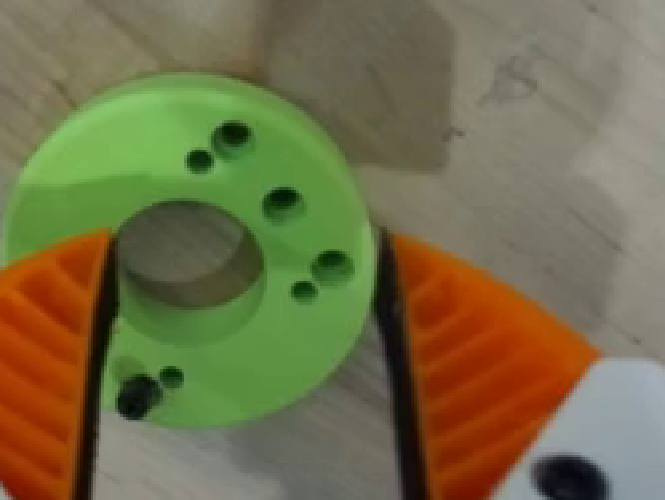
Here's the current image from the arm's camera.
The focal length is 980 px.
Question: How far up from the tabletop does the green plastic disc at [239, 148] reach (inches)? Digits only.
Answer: 0.7

